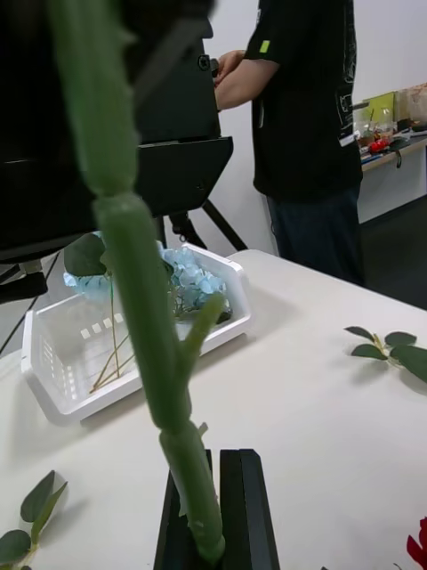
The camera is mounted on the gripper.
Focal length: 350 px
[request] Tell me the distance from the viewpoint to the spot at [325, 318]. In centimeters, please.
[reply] around 59.4 centimeters
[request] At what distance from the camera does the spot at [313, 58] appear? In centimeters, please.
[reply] around 84.3 centimeters
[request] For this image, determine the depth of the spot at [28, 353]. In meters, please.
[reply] around 0.515 meters
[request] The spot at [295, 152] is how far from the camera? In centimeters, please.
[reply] around 98.4 centimeters
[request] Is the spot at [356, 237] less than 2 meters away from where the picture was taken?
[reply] yes
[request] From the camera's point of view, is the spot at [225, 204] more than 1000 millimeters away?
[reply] yes
